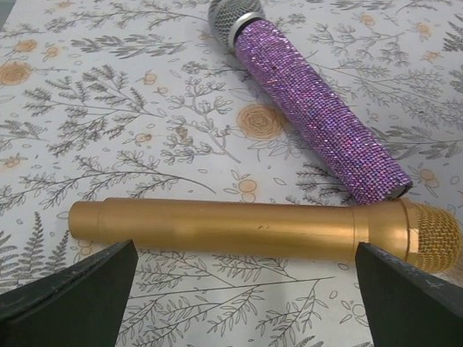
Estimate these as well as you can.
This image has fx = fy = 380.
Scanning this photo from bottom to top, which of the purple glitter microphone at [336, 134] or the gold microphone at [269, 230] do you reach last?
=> the purple glitter microphone
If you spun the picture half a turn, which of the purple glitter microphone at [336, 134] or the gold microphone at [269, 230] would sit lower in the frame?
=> the purple glitter microphone
